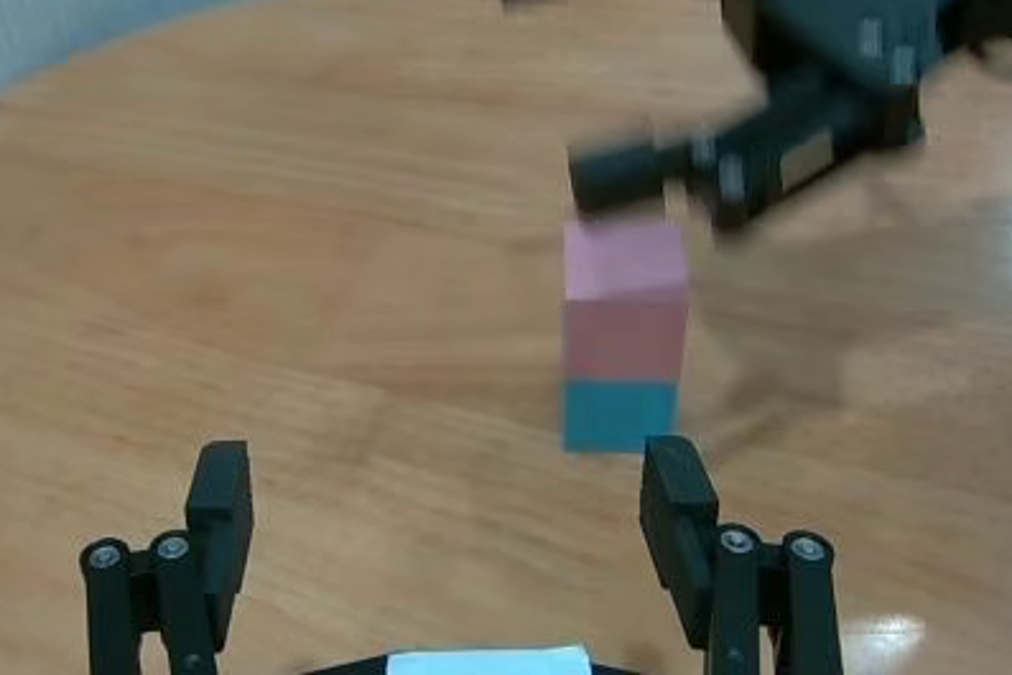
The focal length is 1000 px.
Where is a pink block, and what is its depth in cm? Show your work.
Position in the image: (625, 263)
Edges: (567, 300), (686, 300)
Size in pixels = 686 - 567 = 119 px
True size ≈ 2.9 cm
Depth = focal length · true size / size in pixels = 1000 · 2.9 / 119 = 24.4 cm
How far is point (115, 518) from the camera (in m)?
0.281
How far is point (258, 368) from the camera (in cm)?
32.1
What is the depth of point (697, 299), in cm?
32.5
